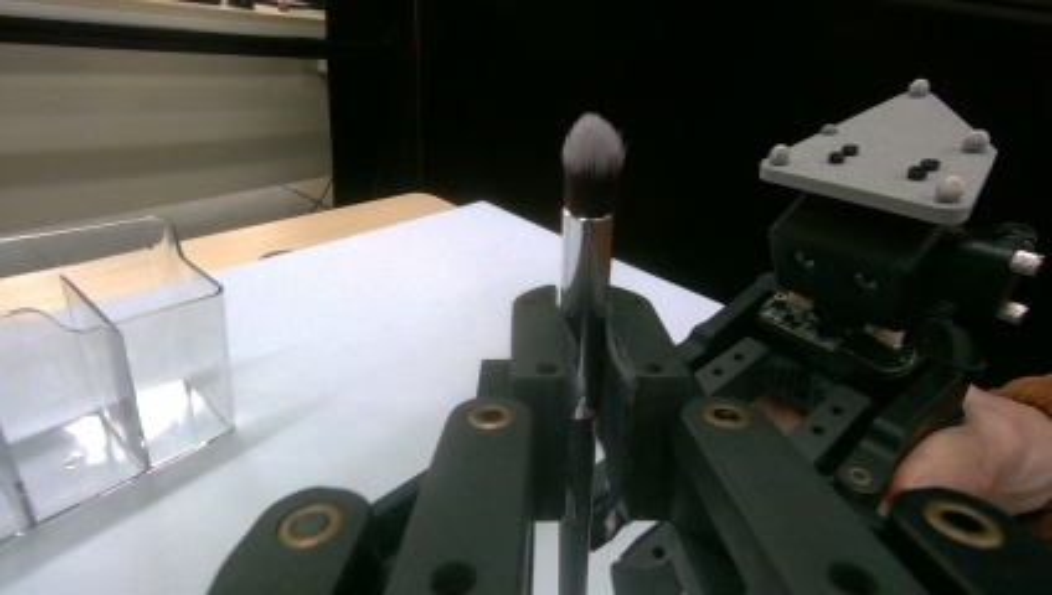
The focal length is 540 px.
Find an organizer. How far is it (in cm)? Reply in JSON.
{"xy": [115, 360], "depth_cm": 21.4}
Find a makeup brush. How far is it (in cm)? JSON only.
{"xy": [586, 278], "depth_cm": 8.9}
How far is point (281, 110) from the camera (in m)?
1.594
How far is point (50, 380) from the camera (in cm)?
19.9
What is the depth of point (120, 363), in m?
0.217
